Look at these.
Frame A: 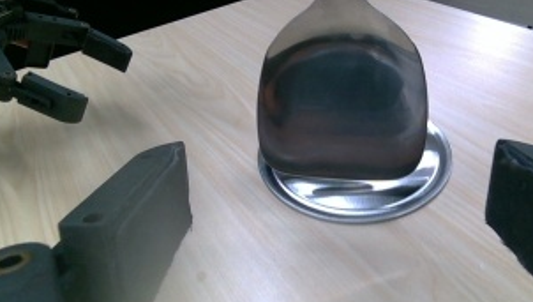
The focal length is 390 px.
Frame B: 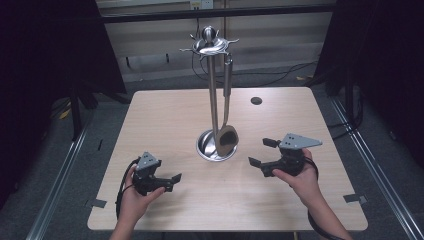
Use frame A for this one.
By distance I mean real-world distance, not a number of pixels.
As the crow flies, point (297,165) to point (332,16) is 7.5 centimeters.
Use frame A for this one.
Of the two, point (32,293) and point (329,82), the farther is point (329,82).
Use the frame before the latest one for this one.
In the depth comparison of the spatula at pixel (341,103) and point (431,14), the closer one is the spatula at pixel (341,103).
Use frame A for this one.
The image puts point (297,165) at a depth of 19.7 centimeters.
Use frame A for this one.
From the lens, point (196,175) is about 30.1 centimeters away.
